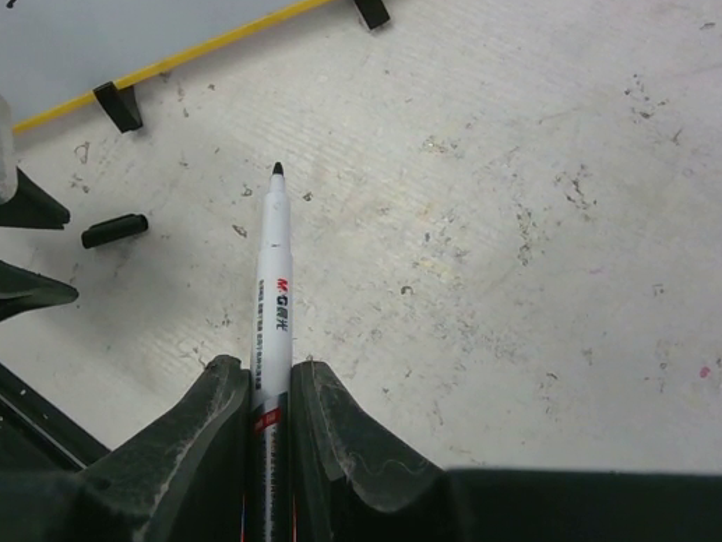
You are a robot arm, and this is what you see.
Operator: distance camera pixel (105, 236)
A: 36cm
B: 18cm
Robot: A: 36cm
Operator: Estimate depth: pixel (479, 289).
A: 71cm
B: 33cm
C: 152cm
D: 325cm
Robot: B: 33cm
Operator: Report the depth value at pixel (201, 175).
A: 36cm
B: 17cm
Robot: A: 36cm
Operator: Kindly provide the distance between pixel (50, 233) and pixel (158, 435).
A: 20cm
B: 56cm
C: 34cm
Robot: C: 34cm
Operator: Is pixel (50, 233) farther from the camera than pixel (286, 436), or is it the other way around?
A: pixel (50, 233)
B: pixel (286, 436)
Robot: A: pixel (50, 233)
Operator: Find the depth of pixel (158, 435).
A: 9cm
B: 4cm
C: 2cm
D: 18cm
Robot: A: 9cm
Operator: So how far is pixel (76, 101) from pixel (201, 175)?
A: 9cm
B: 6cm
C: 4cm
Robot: A: 9cm
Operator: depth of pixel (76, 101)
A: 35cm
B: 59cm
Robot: A: 35cm
